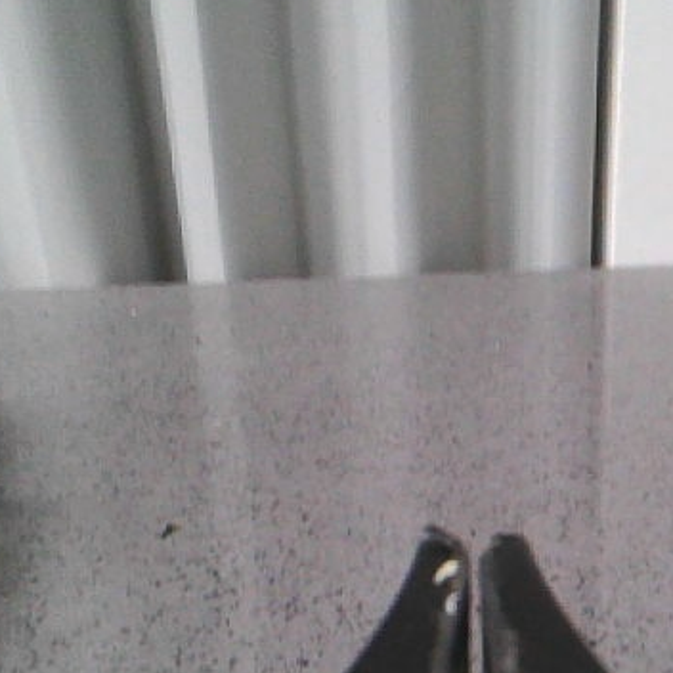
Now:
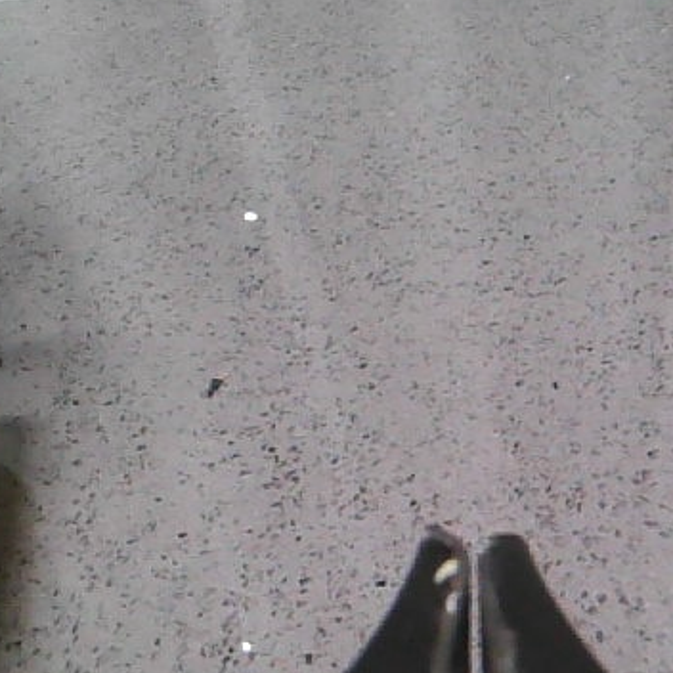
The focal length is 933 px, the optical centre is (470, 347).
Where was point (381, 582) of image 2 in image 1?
[304, 661]
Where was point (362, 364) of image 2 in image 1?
[304, 517]
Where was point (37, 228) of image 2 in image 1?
[25, 427]
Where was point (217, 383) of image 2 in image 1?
[171, 528]
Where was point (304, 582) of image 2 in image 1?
[233, 662]
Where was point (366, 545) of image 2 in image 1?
[293, 637]
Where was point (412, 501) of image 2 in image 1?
[338, 608]
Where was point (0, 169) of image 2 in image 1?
[0, 390]
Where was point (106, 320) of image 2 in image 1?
[77, 486]
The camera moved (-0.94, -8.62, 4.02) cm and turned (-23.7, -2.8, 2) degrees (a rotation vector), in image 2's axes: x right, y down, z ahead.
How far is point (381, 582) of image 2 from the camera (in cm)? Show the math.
Match in image 1: (304, 661)
Lens distortion: small
Without the rotation = (304, 661) rotated by (23.7, 2.8, -2) degrees = (362, 267)
Disparity in y = 267 - 582 = -315 px
Pixels from centre = 267 - 347 = -80 px
Depth = (focal length * move down - pixels from centre * move ahead) / disparity = (933 * (-8.62) - (-80) * 4.02) / (-315) = (-8042.46 - (-321.6)) / (-315) = -7720.86 / (-315) = 24.5 cm
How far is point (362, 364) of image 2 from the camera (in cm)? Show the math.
Match in image 1: (304, 517)
Lens distortion: small
Without the rotation = (304, 517) rotated by (23.7, 2.8, -2) degrees = (349, 130)
Disparity in y = 130 - 364 = -234 px
Pixels from centre = 130 - 347 = -217 px
Depth = (focal length * move down - pixels from centre * move ahead) / disparity = (933 * (-8.62) - (-217) * 4.02) / (-234) = (-8042.46 - (-872.34)) / (-234) = -7170.12 / (-234) = 30.6 cm
